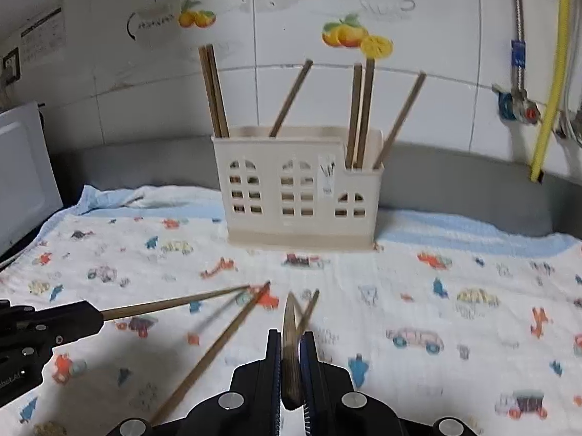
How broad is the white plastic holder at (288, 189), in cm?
Side to side, the width of the white plastic holder at (288, 189) is about 18.9 centimetres.
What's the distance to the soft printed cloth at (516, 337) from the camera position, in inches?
The distance from the camera to the soft printed cloth at (516, 337) is 10.1 inches.
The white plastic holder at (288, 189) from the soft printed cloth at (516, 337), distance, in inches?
The real-world distance between the white plastic holder at (288, 189) and the soft printed cloth at (516, 337) is approximately 11.9 inches.
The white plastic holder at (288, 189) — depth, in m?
From the viewpoint of this photo, the white plastic holder at (288, 189) is 0.353 metres away.
